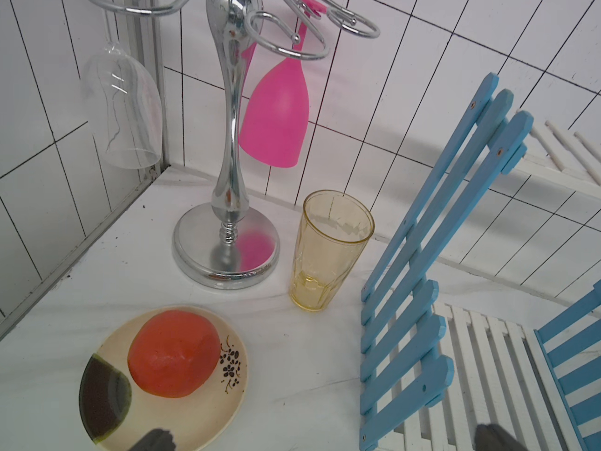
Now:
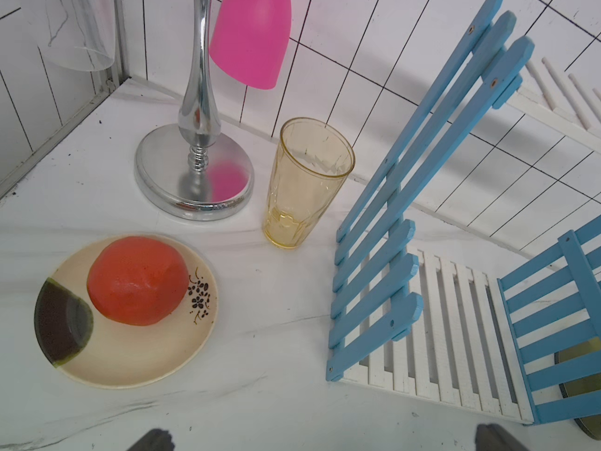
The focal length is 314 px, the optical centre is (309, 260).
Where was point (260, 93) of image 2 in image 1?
[283, 170]
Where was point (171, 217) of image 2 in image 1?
[204, 287]
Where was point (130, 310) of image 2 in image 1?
[167, 382]
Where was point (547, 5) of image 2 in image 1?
[544, 71]
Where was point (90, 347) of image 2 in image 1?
[128, 421]
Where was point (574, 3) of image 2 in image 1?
[570, 67]
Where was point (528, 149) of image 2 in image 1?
[547, 197]
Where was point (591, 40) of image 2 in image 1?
[594, 96]
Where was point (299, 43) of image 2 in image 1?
[317, 124]
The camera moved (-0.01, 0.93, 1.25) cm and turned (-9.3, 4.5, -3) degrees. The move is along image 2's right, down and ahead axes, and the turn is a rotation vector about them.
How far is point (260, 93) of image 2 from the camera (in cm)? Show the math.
Same point in image 1: (283, 170)
Lens distortion: small, but non-square pixels can throw off triangulation
Depth by eye ≈ 49.2 cm
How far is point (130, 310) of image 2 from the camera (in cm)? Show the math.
Same point in image 1: (167, 382)
Lens distortion: small, but non-square pixels can throw off triangulation
Depth by eye ≈ 26.6 cm
